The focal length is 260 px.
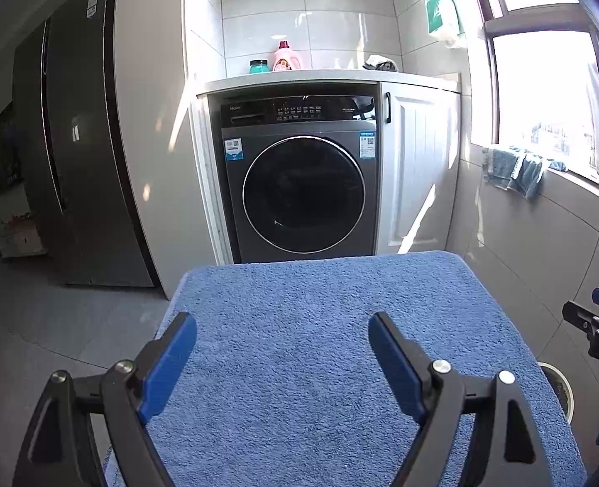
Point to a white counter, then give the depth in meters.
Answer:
(328, 76), 0.805 meters

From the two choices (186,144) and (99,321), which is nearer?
(186,144)

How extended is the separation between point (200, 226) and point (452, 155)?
1.143 m

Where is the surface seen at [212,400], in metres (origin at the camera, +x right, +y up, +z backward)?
(-0.103, -0.191, -0.254)

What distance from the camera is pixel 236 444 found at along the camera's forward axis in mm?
205

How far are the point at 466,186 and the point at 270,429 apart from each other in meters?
1.171

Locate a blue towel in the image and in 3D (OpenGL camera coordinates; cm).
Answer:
(328, 338), at (4.2, -13.4, -34.1)

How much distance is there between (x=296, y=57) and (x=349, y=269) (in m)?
1.320

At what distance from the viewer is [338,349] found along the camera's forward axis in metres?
0.325

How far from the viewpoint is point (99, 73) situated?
646mm

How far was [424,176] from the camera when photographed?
1.010m

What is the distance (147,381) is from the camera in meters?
0.062

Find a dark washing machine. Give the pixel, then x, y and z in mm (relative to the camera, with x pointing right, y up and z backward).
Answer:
[303, 181], at (17, 238, -956)

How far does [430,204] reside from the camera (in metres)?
1.074

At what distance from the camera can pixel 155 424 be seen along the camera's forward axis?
212 millimetres

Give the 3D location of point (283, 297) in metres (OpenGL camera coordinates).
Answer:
(-0.027, -0.091, -0.428)

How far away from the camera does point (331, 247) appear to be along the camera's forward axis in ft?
3.579

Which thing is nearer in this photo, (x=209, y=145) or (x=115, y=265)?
(x=209, y=145)

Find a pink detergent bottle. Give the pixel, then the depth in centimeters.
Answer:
(285, 58), 117.3 centimeters

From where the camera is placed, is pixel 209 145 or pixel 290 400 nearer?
pixel 290 400

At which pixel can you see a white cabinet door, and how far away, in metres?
[415,164], 0.985 metres

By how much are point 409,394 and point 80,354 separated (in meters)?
1.359

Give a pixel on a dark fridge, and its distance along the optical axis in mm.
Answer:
[79,131], 756 mm
